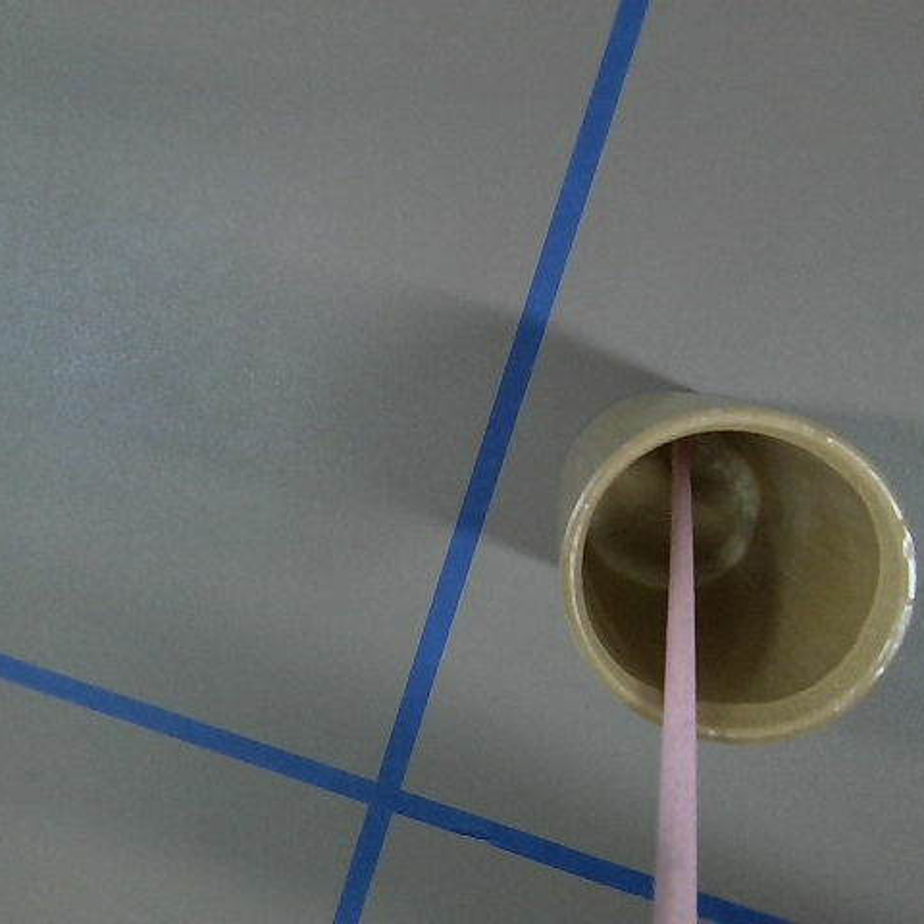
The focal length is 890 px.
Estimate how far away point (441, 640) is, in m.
0.347
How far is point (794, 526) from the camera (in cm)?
28.3
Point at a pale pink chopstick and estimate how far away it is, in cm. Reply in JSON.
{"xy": [676, 788], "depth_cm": 19.0}
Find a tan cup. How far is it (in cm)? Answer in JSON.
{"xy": [805, 549], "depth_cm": 27.0}
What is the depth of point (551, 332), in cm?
33.2
